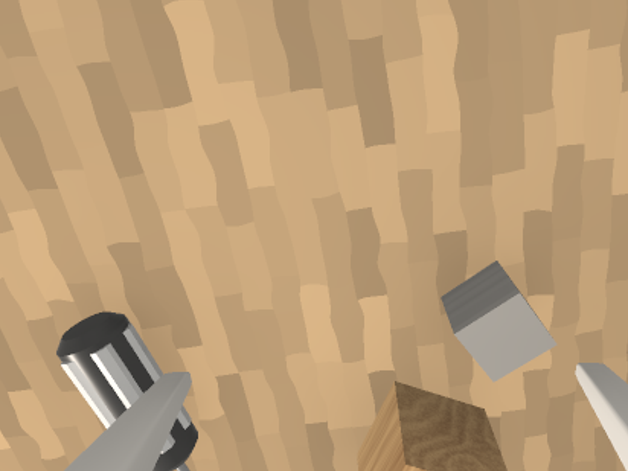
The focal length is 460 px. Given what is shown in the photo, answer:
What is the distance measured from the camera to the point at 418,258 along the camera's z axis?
0.446 ft

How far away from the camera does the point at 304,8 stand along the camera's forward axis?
114 mm

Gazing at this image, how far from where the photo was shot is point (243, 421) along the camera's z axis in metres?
0.16

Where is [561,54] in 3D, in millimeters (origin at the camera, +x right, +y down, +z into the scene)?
(63, -46, 112)

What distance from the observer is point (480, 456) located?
13.3cm

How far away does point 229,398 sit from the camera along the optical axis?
0.525ft

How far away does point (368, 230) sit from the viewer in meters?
0.13

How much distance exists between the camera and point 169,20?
0.388ft

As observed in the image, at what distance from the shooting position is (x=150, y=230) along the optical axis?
13.9 cm

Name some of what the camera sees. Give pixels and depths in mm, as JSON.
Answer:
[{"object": "screwdriver", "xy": [118, 381], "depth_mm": 136}, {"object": "block", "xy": [496, 322], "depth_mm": 119}]
